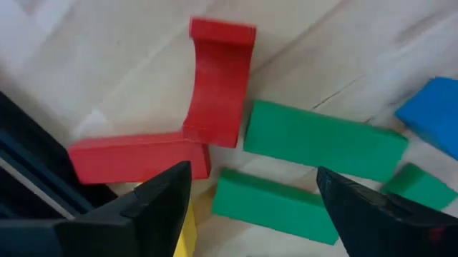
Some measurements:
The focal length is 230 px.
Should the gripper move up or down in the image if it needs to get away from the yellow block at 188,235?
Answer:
up
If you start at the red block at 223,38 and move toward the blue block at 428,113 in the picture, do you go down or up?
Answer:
down
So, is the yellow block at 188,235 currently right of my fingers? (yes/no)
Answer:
No
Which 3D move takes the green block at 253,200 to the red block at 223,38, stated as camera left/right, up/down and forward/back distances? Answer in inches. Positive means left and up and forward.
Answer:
+0.7, +3.5, -2.0
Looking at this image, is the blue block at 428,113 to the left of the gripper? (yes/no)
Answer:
No
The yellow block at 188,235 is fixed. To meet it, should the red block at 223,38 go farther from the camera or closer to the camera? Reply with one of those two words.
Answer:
farther
